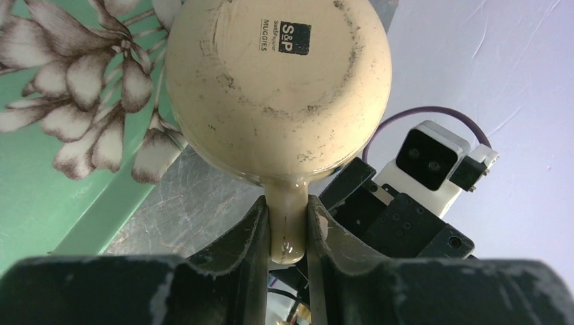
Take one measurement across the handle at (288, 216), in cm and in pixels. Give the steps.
Physical size ≈ 3.6 cm
Endpoints: (285, 181), (293, 262)
Apparent size = √((293 - 285)² + (262 - 181)²) = 81 px
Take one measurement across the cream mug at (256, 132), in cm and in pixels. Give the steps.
Physical size ≈ 7.6 cm
Endpoints: (182, 132), (373, 132)
Apparent size = 373 - 182 = 191 px
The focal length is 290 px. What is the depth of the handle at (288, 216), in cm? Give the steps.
Distance = focal length · physical size / apparent size = 290 · 3.6 / 81 = 12.9 cm
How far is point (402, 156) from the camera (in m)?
0.243
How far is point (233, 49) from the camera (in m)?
0.103
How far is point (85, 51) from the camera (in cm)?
12.2
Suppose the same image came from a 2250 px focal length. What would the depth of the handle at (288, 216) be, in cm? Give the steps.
Distance = focal length · physical size / apparent size = 2250 · 3.6 / 81 = 100.0 cm
